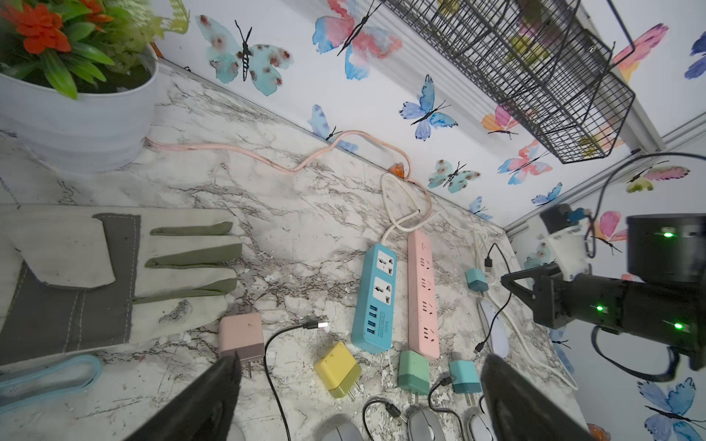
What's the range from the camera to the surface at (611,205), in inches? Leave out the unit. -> 27.4
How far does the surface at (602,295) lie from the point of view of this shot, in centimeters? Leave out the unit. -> 27.6
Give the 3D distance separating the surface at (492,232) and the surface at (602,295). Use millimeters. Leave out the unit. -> 538
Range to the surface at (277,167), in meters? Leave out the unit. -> 0.424
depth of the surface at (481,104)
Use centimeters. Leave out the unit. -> 53.3
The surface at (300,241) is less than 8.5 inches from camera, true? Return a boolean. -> False
